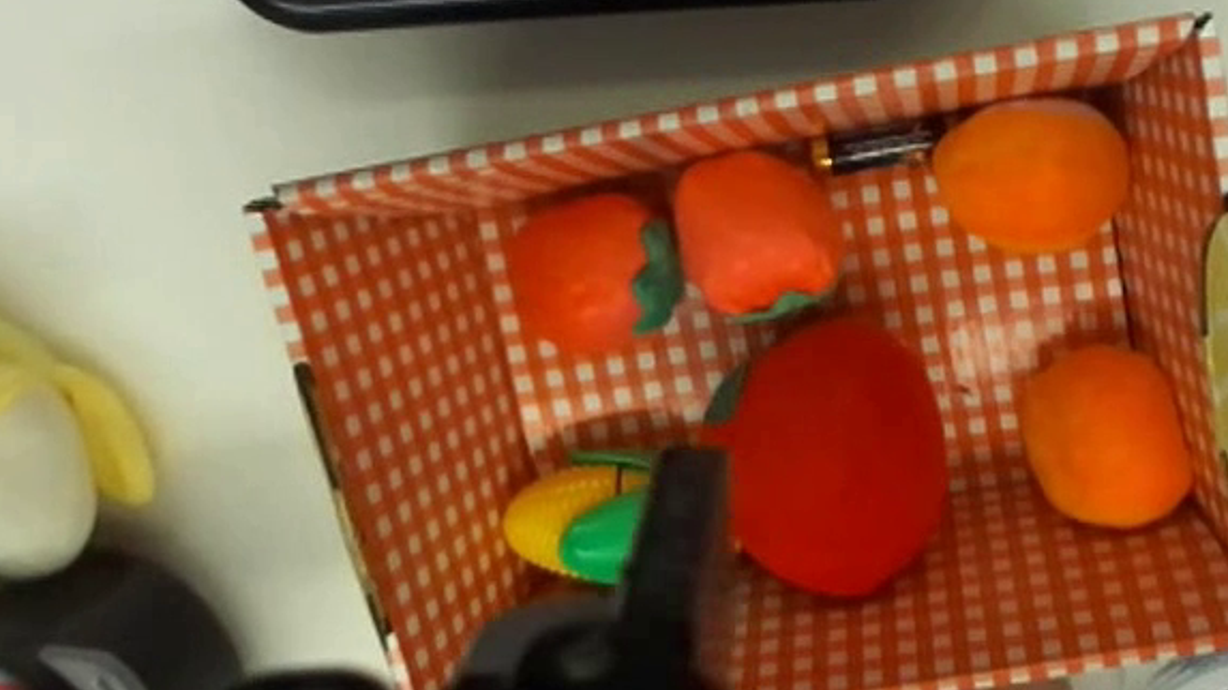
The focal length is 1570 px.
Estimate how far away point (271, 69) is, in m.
0.520
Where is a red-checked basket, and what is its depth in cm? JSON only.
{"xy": [453, 406], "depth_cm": 49.9}
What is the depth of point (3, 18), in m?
0.521
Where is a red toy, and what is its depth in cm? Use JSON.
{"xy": [832, 431], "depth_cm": 46.6}
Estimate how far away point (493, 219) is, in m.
0.521
